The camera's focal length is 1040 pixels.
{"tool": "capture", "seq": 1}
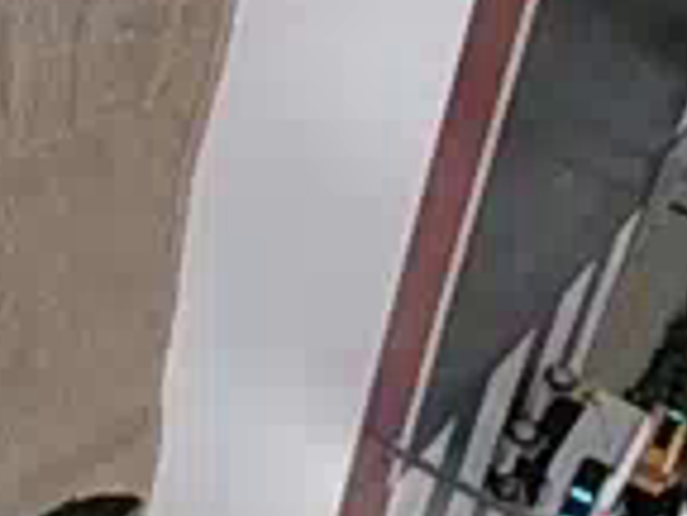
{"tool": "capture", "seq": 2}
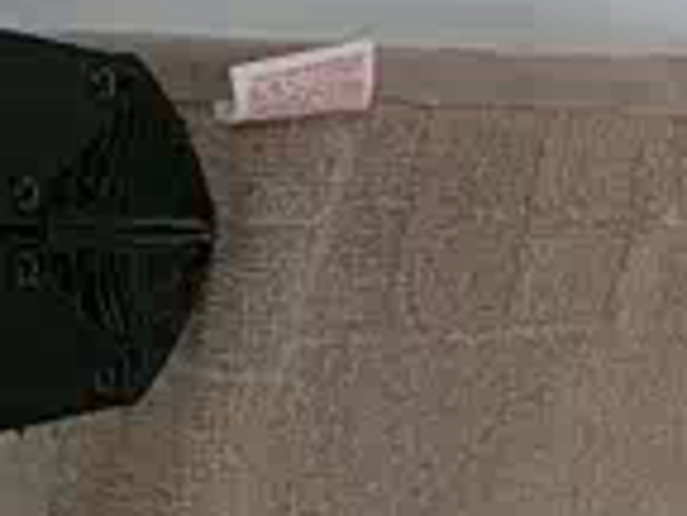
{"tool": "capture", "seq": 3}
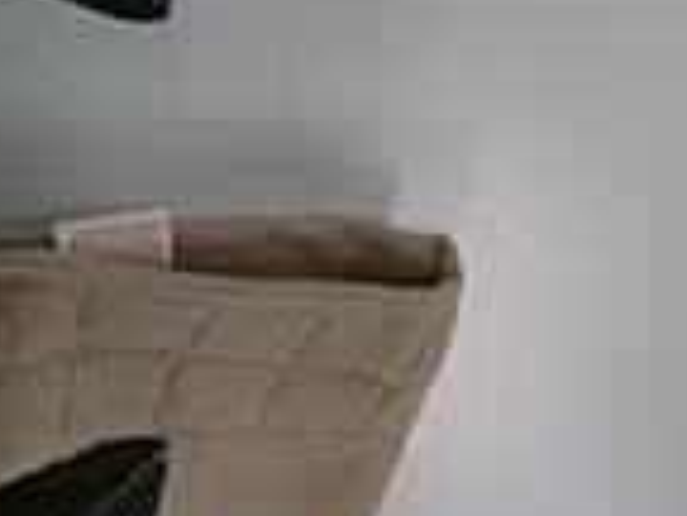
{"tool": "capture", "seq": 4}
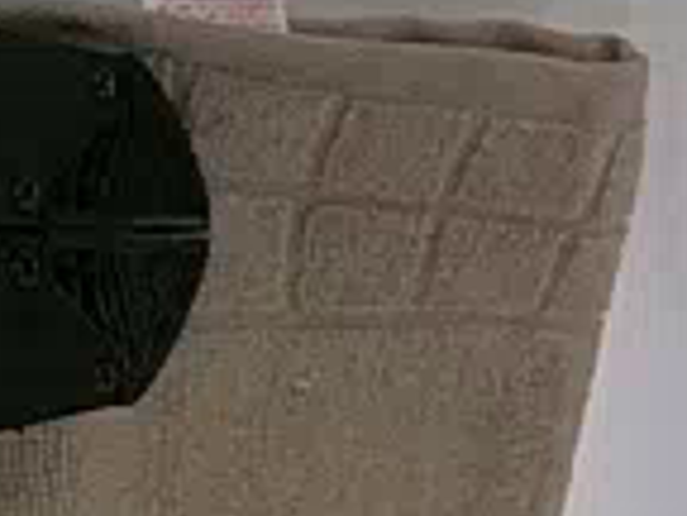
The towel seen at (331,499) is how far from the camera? 258 millimetres
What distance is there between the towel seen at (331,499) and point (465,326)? 53 millimetres
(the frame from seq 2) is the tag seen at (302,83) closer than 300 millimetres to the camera Yes
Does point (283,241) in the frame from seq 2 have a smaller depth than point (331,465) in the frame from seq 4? Yes
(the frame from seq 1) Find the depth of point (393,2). 504 millimetres
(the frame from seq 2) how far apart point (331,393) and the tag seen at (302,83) 71 millimetres
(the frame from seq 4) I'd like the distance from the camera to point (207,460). 241 millimetres
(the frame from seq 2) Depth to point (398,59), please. 210 millimetres
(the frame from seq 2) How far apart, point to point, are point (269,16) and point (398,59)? 26 millimetres
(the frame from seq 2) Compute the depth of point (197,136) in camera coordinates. 201 millimetres
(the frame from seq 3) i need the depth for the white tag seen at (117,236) 263 millimetres
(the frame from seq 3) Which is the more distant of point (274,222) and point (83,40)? Point (274,222)
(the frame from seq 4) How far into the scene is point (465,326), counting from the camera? 250 millimetres
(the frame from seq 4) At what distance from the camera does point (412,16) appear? 220 millimetres
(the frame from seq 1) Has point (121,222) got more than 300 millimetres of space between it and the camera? Yes
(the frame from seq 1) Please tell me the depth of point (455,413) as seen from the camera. 4547 millimetres
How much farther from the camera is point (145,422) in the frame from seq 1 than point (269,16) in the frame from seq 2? 284 millimetres
